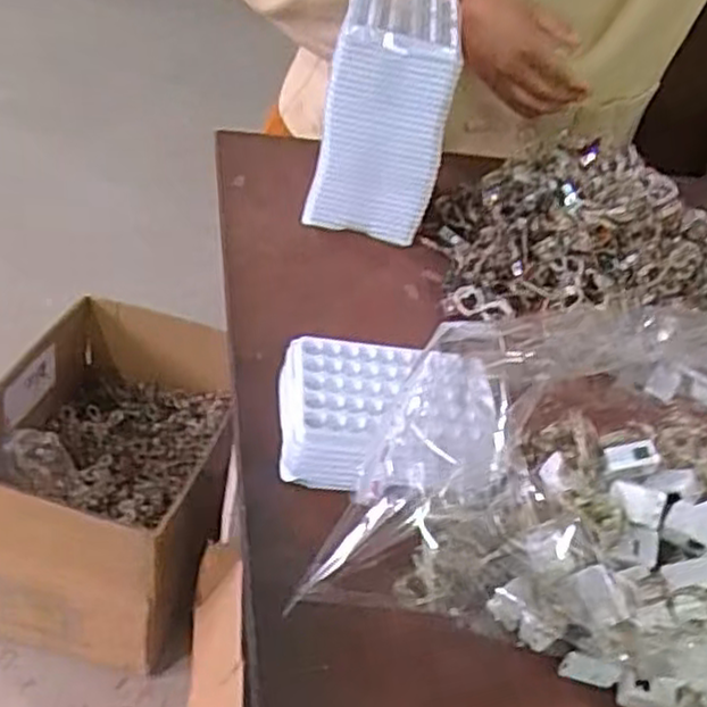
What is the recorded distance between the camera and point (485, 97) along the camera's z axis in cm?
93.0

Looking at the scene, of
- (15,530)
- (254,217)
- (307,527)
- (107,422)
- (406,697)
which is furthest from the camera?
(107,422)

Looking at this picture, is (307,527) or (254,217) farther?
(254,217)

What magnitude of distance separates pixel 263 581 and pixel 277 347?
185mm

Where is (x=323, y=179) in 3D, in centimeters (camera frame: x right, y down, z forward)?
(-2.5, -14.3, 69.2)

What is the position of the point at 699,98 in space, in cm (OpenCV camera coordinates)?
(56.7, -41.8, 139.5)

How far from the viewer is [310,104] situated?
1045mm

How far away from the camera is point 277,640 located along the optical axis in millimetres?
409

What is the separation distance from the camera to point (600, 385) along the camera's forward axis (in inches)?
24.35

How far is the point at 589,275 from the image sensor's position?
0.656 metres

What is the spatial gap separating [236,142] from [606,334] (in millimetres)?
396

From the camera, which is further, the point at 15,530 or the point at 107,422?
the point at 107,422

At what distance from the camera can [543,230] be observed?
669mm

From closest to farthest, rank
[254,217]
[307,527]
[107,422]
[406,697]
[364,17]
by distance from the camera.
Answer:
1. [406,697]
2. [307,527]
3. [364,17]
4. [254,217]
5. [107,422]

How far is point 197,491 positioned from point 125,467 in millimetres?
106

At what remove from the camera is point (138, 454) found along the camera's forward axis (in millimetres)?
1195

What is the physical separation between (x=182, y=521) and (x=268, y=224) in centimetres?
61.3

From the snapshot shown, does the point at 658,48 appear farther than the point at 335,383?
Yes

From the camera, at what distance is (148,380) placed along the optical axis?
1278 millimetres

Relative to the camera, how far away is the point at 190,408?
4.182 ft

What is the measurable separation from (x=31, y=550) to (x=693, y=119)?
1236 millimetres

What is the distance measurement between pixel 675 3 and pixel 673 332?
49.6 centimetres

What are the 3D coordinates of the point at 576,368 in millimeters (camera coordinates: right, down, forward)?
(167, 12, 627)
